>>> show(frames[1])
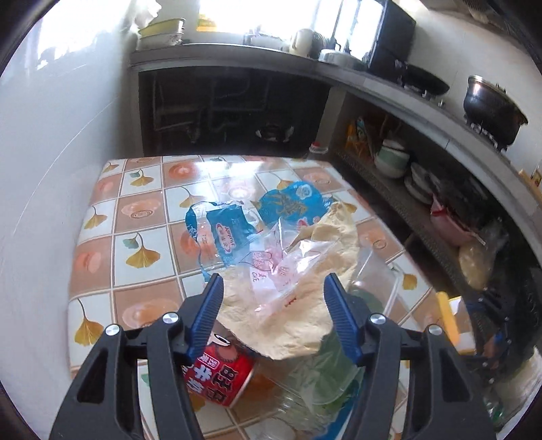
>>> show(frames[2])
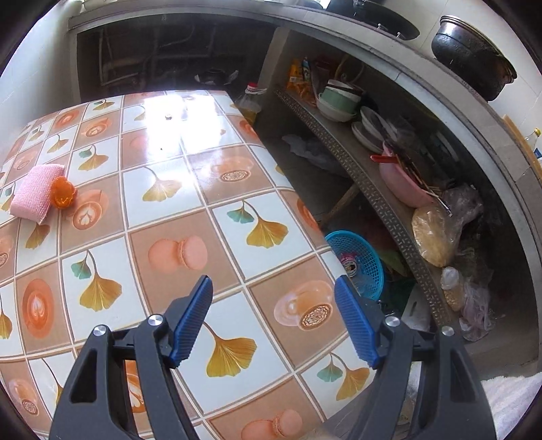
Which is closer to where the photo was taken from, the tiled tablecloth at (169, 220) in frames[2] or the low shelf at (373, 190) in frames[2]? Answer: the tiled tablecloth
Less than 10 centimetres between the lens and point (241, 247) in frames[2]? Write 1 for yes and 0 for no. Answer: 0
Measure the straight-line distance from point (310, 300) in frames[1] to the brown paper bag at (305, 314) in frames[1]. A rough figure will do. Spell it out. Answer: one centimetre
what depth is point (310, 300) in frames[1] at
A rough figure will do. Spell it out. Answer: thirteen centimetres
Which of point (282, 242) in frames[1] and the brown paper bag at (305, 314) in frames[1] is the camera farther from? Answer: point (282, 242) in frames[1]
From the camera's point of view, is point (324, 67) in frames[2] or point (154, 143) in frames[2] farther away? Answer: point (324, 67) in frames[2]
